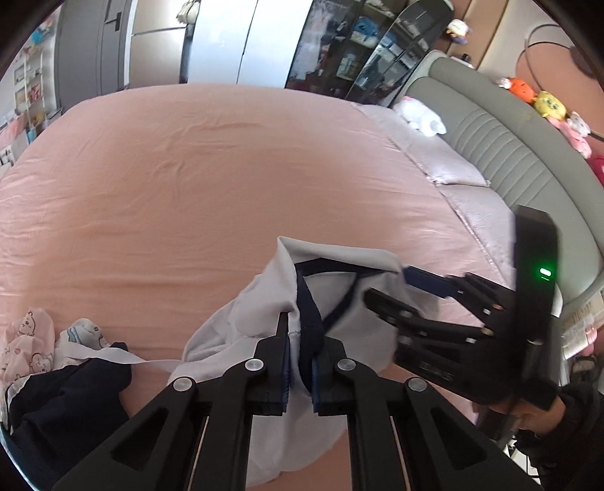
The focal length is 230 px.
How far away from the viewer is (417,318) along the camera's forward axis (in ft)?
0.45

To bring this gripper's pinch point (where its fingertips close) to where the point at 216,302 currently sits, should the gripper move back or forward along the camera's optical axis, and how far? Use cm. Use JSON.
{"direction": "forward", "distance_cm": 13.2}

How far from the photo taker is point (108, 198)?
11.76 inches

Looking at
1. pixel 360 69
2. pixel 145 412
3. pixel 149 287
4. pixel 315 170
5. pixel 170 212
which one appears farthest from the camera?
pixel 360 69

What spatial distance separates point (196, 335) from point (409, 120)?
1252 millimetres

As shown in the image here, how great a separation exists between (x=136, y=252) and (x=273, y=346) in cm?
28.1

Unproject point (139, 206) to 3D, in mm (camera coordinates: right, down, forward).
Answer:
(-261, -85, 309)

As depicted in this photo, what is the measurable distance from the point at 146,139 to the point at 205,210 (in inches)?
12.45

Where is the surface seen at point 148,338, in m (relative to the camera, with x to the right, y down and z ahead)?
(-0.169, 0.090, 0.210)

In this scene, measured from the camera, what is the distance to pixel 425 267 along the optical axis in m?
0.41

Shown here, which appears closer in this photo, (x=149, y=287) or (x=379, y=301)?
(x=379, y=301)

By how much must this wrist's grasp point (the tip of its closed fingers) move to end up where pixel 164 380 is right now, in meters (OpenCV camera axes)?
(-0.141, 0.093, 0.060)

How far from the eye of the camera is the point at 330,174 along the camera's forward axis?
0.50 m

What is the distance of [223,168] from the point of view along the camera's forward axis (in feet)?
1.35

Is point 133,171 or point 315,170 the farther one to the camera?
point 315,170

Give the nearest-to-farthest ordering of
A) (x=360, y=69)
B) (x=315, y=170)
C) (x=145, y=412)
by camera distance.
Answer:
(x=145, y=412) → (x=315, y=170) → (x=360, y=69)

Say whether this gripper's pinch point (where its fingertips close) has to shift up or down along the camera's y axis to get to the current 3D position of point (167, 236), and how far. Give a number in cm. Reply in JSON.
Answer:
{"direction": "up", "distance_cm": 6.7}

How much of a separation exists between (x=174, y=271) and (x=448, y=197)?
0.78 meters

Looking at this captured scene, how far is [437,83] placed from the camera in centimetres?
87.7

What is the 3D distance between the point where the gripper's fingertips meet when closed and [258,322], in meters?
0.03

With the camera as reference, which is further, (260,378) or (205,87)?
(205,87)

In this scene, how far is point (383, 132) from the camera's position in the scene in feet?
2.79

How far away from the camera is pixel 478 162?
0.77 metres

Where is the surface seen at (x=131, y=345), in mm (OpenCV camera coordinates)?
(-188, 97, 198)

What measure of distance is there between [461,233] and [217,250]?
0.63 metres

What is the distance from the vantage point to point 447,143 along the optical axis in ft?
2.94

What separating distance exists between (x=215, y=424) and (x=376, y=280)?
15.6 cm
